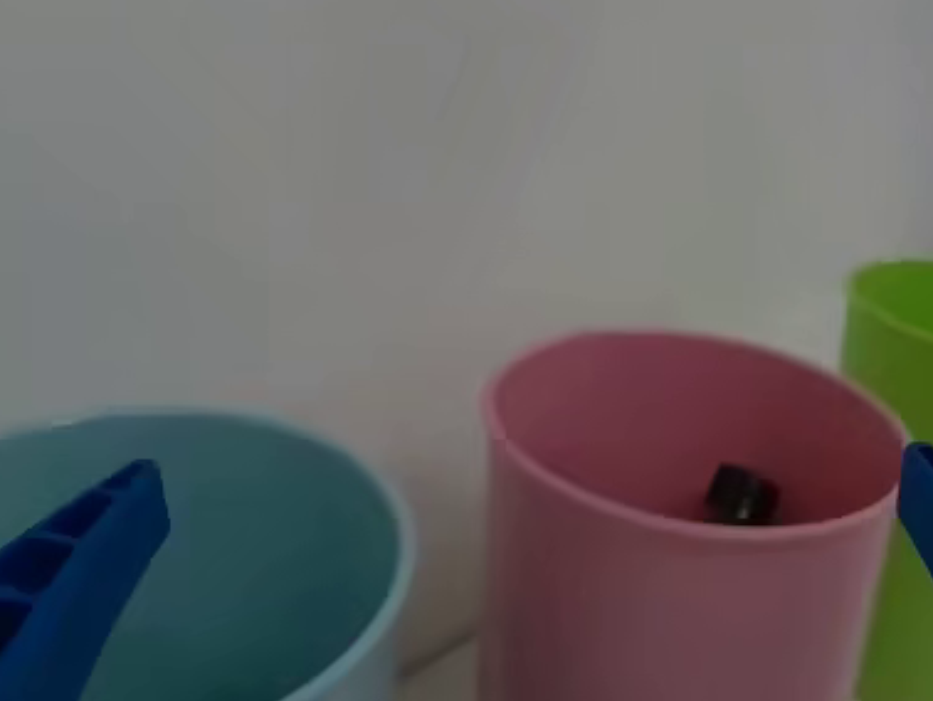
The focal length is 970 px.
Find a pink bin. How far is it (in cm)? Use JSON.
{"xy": [667, 697], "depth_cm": 32.4}
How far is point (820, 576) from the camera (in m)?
0.32
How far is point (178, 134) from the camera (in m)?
0.36
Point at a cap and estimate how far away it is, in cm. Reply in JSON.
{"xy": [741, 492], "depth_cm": 44.2}
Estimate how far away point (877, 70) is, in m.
0.76
